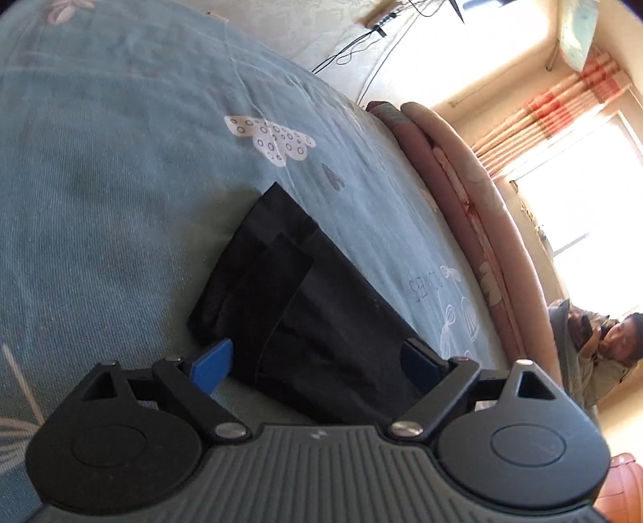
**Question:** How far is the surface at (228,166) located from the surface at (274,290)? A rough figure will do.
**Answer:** About 5 inches

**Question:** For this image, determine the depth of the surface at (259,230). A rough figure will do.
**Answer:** About 8 inches

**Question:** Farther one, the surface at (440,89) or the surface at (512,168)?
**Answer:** The surface at (512,168)

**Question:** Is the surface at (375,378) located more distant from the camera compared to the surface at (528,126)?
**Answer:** No

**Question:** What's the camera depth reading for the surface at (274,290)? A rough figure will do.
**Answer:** About 7 inches

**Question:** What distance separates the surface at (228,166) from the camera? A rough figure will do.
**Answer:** About 9 inches

